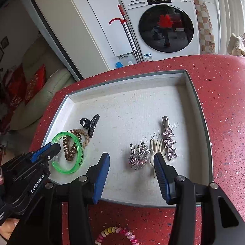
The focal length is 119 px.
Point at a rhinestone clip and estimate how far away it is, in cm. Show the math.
Position in the image: (138, 158)
Opposite edges: (137, 169), (140, 144)
Size in the image = sqrt((140 - 137)^2 + (169 - 144)^2) = 25 px
Actual size: about 3.4 cm
Distance = focal length * actual size / size in the image = 119 * 3.4 / 25 = 16.2 cm
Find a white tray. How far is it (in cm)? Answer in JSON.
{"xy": [126, 80], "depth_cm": 22.2}
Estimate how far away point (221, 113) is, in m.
0.151
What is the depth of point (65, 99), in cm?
26.6
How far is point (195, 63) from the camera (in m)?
0.238
